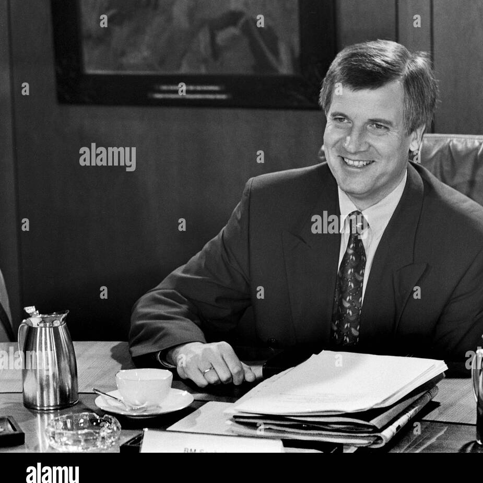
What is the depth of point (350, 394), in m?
2.954
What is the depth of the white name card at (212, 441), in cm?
288.2
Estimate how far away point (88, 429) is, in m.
2.910
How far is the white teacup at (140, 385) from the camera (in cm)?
303.0
